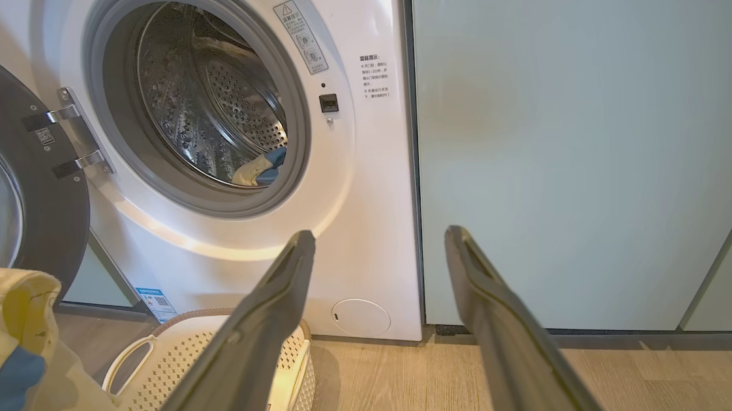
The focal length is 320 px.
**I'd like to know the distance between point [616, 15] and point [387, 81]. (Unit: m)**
0.230

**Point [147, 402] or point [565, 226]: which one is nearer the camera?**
point [565, 226]

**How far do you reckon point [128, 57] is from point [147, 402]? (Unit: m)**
0.534

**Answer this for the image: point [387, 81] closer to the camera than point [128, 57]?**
Yes

